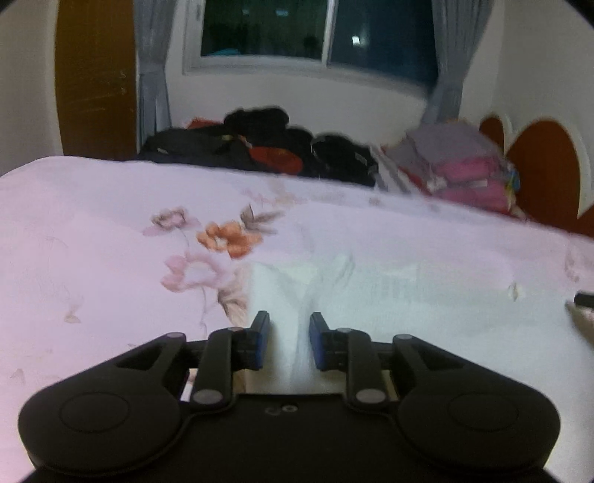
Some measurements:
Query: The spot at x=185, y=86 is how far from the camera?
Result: Approximately 146.1 centimeters
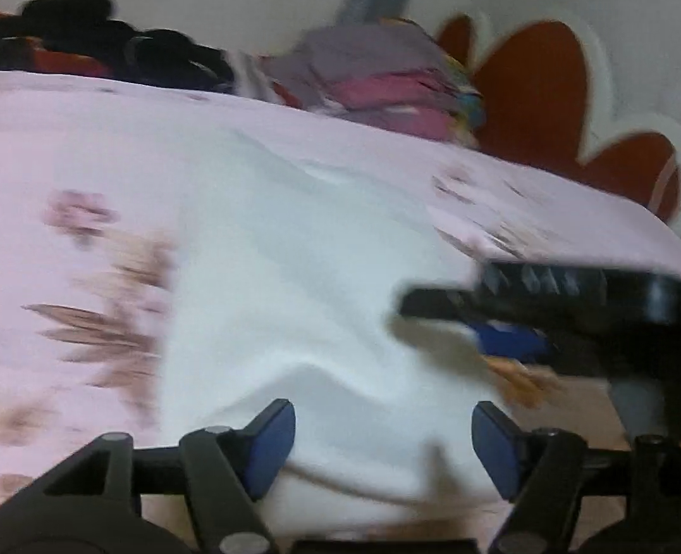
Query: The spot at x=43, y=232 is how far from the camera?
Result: Approximately 24.7 centimeters
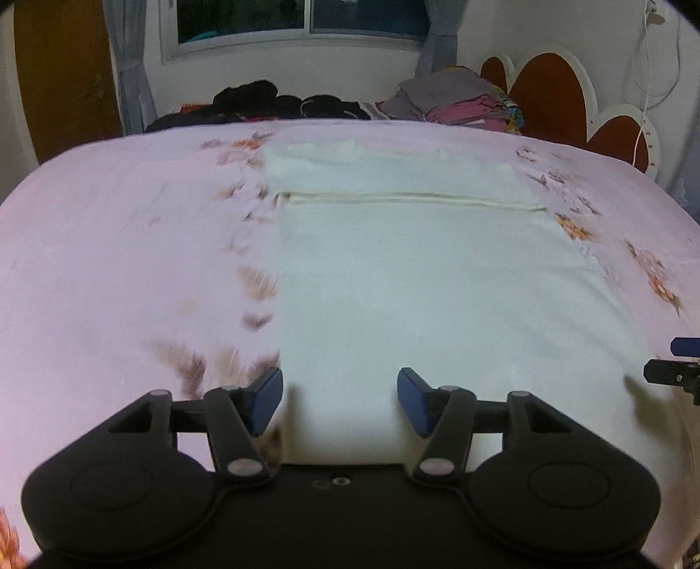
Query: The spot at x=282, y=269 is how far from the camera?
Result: Approximately 28.2 centimeters
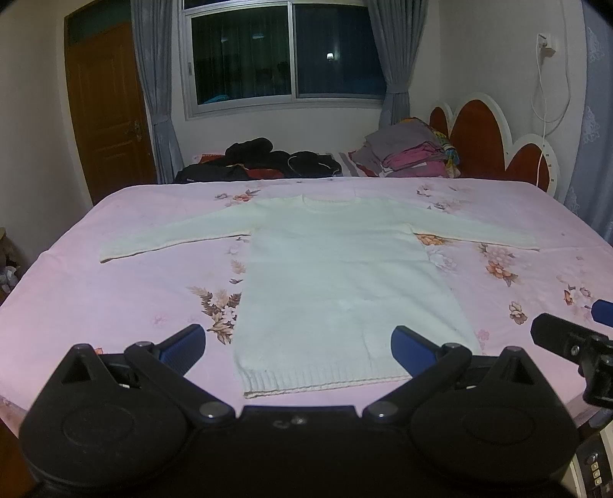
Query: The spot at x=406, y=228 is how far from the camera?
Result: Approximately 65.1 centimeters
